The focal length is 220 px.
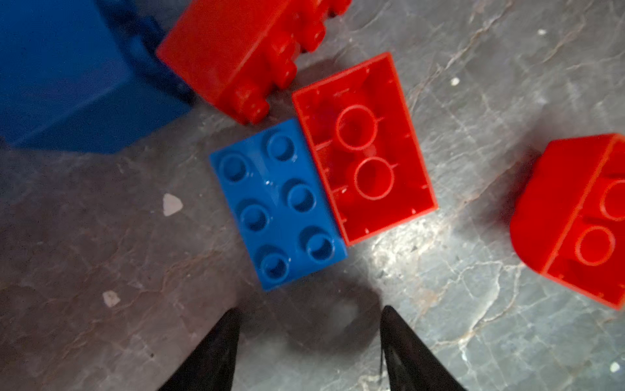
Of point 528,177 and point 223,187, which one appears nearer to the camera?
point 223,187

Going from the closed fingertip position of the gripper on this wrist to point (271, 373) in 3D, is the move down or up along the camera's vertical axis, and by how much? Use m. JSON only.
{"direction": "down", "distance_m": 0.027}

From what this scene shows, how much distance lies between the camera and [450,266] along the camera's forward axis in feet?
0.32

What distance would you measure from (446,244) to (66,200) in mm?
162

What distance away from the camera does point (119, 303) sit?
0.10 metres

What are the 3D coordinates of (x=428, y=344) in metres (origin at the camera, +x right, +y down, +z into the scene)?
(0.055, 0.065, 0.101)

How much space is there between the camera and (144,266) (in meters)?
0.09

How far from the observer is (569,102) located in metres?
0.09

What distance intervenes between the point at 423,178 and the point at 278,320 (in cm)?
8.1

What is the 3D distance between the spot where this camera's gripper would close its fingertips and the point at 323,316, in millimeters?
7

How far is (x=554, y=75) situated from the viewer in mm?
89

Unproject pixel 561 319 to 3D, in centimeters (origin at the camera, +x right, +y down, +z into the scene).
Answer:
(11.6, 5.5, 10.1)

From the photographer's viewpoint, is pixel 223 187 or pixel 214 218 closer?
pixel 223 187

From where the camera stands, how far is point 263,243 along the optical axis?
0.07m

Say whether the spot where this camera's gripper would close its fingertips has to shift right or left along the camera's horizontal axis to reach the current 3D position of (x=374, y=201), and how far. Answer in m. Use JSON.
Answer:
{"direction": "right", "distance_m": 0.022}

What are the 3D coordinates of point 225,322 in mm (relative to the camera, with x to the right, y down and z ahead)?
(-32, 45, 82)

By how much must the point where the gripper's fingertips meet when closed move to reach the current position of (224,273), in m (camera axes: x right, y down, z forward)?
(-0.037, -0.018, 0.000)

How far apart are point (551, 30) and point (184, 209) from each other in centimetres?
16.4

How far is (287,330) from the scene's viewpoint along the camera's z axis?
0.10 m

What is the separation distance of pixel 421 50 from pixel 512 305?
113mm

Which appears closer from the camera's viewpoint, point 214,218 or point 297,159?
point 297,159

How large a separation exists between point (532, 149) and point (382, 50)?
7.5cm

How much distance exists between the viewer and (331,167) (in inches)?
3.18

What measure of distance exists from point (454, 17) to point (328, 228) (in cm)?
9.3

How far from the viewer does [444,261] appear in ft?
0.32
